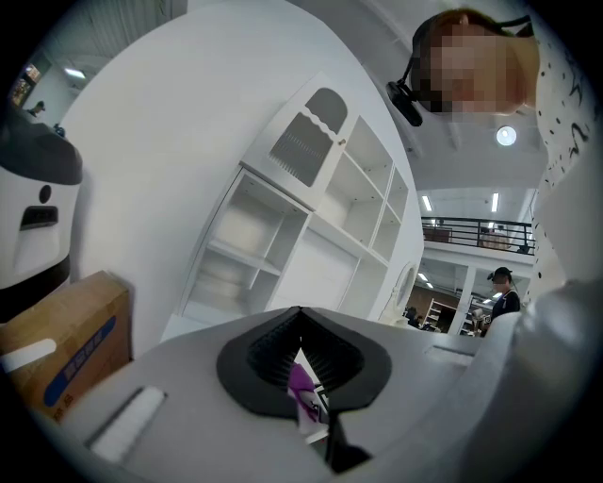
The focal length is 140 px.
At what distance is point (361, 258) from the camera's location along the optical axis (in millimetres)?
944

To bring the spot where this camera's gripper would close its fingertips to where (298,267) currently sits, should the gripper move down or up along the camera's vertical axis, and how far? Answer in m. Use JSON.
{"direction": "down", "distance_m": 0.114}

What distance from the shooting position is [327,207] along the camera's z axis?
32.62 inches

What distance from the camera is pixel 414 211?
156.7 centimetres

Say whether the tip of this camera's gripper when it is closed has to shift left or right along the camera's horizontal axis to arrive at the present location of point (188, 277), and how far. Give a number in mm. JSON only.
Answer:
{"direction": "left", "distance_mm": 323}

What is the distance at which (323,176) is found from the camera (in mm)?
494

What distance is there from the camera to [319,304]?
89.5 cm

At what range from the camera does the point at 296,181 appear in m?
0.445

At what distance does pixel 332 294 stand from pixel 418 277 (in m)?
6.944

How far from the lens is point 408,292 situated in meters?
1.780

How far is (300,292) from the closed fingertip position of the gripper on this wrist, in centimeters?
74.9

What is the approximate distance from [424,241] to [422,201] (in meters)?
2.072

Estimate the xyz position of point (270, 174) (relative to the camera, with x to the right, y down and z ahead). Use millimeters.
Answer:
(-90, -191, 401)

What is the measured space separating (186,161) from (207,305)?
0.592 m

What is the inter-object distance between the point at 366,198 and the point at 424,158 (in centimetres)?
508.0

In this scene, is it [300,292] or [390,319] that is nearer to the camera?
[300,292]

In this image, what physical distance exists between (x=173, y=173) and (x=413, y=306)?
30.456ft

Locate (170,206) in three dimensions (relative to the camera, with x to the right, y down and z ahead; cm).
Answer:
(-54.2, -13.1, 46.0)

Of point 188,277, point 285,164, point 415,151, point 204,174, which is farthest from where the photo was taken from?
point 415,151

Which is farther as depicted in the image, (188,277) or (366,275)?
(366,275)

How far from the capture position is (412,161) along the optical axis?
3.766m

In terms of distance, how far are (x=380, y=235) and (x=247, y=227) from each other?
89.1cm

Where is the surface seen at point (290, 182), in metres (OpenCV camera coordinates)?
(-0.032, -0.176, 0.436)

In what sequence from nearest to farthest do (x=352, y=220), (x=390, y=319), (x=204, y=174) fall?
(x=204, y=174), (x=352, y=220), (x=390, y=319)

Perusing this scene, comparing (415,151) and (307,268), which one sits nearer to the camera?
(307,268)

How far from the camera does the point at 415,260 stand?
5.945 ft

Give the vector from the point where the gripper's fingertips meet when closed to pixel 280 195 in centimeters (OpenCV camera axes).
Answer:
(-7.4, -18.8, 33.4)
